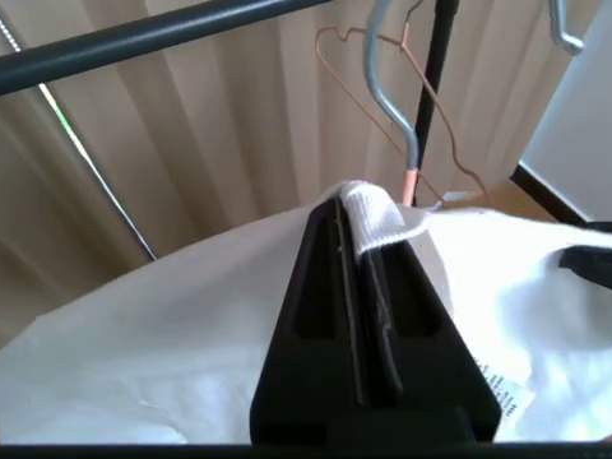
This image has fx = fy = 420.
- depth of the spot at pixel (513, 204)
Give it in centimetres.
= 170.3
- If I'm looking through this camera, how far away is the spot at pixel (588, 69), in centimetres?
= 126.3
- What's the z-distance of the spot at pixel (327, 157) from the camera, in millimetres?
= 1035
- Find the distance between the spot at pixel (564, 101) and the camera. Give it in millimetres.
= 1390
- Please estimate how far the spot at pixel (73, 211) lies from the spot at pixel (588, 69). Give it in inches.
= 58.4
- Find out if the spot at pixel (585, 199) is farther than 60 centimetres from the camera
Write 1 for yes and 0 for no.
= 1
